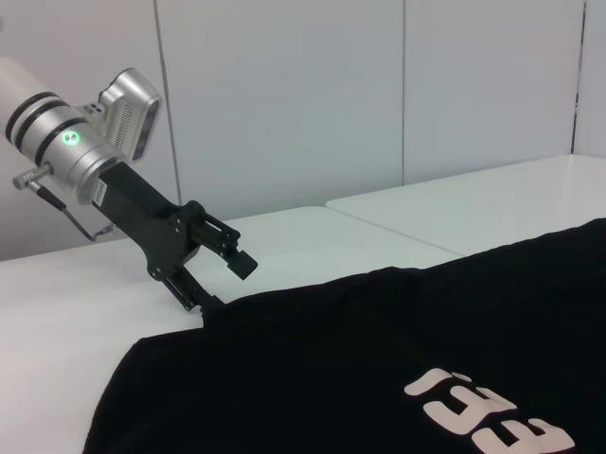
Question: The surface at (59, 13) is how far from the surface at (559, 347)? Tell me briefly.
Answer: roughly 64.1 cm

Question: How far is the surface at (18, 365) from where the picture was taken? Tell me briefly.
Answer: Depth: 43.7 cm.

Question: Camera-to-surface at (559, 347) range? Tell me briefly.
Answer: Close to 43.3 cm.

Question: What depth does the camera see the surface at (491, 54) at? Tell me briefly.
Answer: Close to 101.5 cm.

